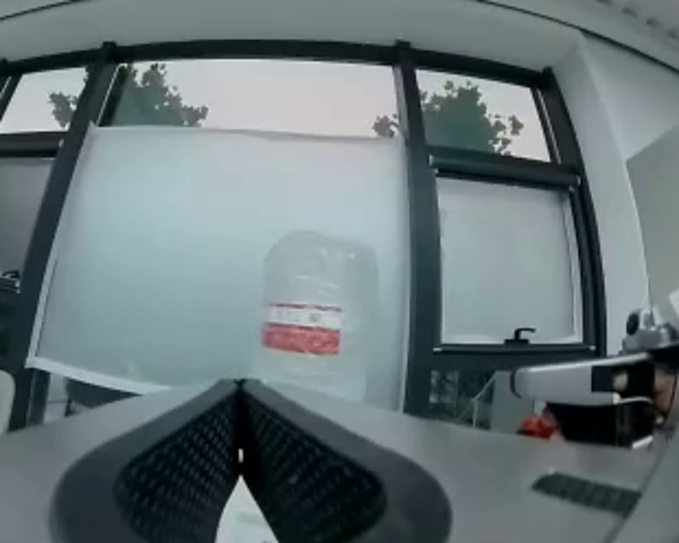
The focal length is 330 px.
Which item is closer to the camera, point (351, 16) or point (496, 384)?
point (351, 16)

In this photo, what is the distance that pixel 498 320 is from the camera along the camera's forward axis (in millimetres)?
1447

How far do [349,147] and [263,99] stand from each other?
506 millimetres

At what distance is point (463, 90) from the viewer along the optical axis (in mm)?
1692

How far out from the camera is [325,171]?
4.698 feet

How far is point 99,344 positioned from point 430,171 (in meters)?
1.611

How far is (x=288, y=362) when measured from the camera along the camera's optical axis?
2.227 feet

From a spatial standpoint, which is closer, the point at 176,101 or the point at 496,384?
the point at 176,101

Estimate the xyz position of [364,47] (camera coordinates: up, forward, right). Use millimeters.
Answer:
(1175, 1568, 197)

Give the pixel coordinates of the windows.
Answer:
(228, 237)

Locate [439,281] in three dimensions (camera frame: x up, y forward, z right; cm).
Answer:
(-4.2, 136.5, 39.5)

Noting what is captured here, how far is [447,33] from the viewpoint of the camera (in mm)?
1518

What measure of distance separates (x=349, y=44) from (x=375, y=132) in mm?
537

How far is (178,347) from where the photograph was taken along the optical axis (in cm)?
121.6

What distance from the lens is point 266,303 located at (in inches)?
29.36

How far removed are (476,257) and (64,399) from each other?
1989mm

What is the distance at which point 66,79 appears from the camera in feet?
4.387
